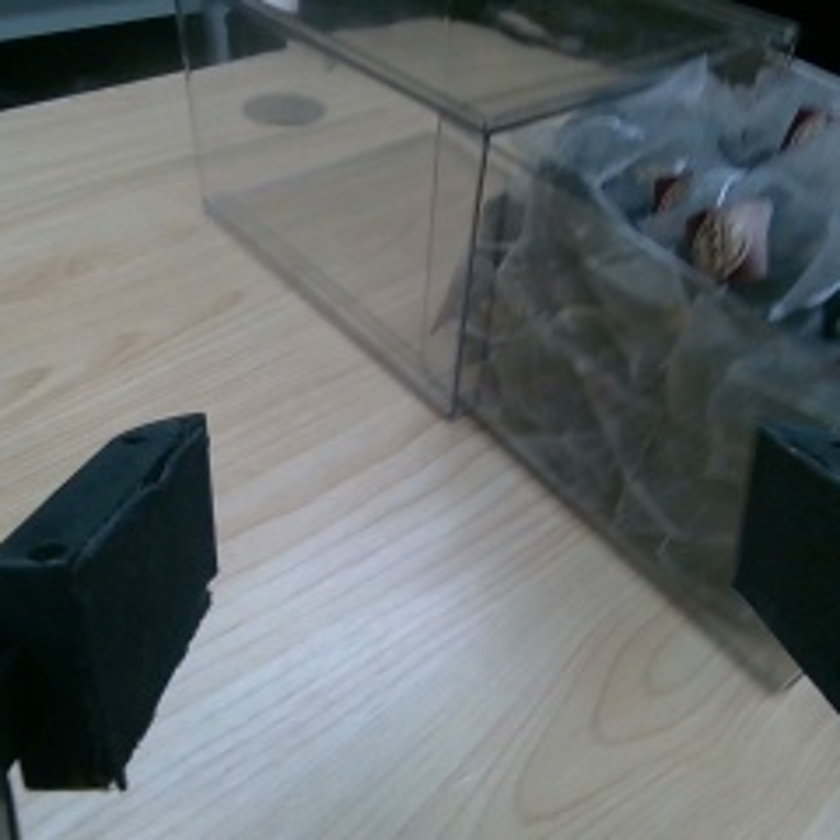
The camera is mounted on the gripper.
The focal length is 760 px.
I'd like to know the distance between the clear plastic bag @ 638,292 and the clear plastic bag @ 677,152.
About 4.5 cm.

